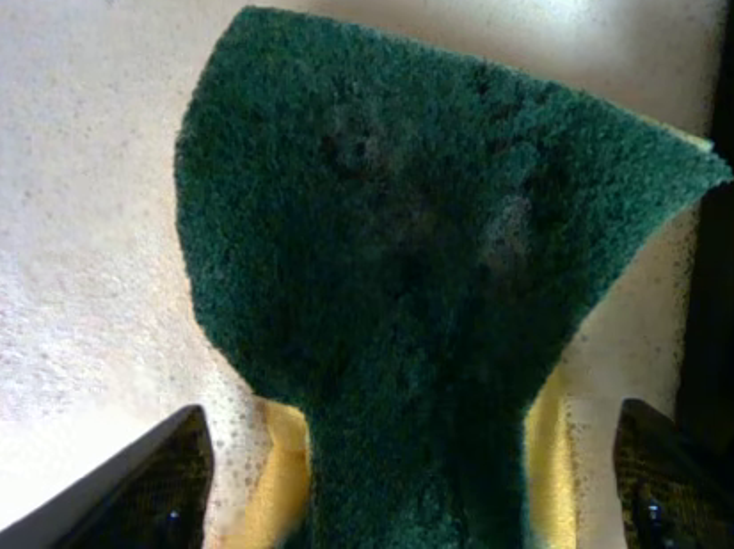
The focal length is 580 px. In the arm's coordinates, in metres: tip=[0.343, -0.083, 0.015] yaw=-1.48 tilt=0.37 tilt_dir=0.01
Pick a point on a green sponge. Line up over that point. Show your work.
Green sponge: at (416, 247)
Spot straight below the gripper: (410, 411)
Error right in the picture: about 0.000 m
Error up in the picture: about 0.032 m
Picture right, in the arm's axes = (cos(yaw), sin(yaw)) = (cos(-1.48), sin(-1.48)) = (0.091, -0.996)
Picture up, in the arm's axes = (-sin(yaw), cos(yaw)) = (0.996, 0.091)
Move = error right * picture right + error up * picture up = 0.000 * (0.091, -0.996) + 0.032 * (0.996, 0.091) = (0.032, 0.003) m
New position = tip + move = (0.343, -0.083) + (0.032, 0.003) = (0.375, -0.080) m
Length of the move = sqrt(0.032^2 + 0.003^2) = 0.032 m
Already lined up (within 0.02 m)? 0.032 >= 0.02, so no
